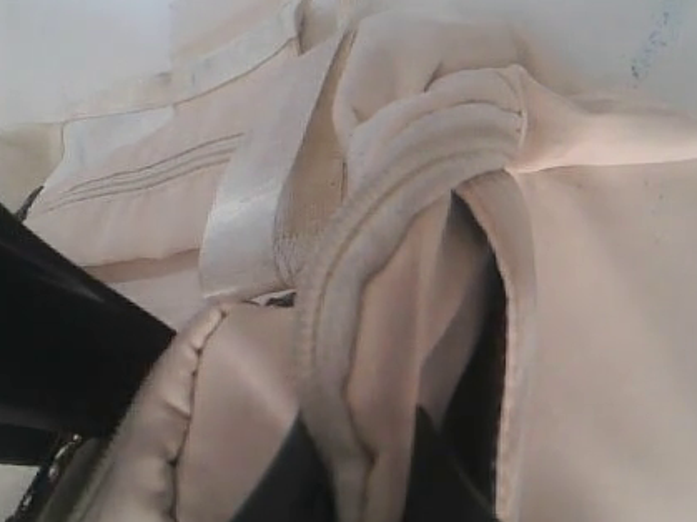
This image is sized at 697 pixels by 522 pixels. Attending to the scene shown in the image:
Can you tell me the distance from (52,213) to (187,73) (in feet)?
0.306

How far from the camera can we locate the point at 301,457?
98 millimetres

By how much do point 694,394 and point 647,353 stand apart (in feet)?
0.050

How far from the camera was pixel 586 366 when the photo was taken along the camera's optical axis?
0.731 ft

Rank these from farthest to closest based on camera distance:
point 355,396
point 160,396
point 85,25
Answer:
point 85,25 > point 160,396 > point 355,396

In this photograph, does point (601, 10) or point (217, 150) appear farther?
point (217, 150)

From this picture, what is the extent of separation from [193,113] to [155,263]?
8.2 cm

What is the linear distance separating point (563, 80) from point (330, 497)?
21.2cm

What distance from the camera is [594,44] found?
10.72 inches

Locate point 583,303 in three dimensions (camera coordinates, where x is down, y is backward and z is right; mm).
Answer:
(12, -226, 65)

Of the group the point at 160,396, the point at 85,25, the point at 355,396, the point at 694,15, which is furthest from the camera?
the point at 85,25

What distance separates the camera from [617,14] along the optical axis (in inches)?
10.50

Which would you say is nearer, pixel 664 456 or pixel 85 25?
pixel 664 456

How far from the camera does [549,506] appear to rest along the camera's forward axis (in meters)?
0.213

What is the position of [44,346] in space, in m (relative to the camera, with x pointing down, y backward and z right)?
(0.018, -0.177, -0.065)

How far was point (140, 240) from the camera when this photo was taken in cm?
33.8

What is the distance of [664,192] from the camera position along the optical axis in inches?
9.02

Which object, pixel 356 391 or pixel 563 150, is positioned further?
pixel 563 150

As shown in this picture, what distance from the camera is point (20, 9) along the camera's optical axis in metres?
0.609

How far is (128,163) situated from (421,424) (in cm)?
29.3

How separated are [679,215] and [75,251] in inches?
9.91

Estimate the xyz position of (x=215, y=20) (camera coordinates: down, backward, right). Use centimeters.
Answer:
(-11.8, -40.1, -6.5)

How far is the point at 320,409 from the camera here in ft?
0.346
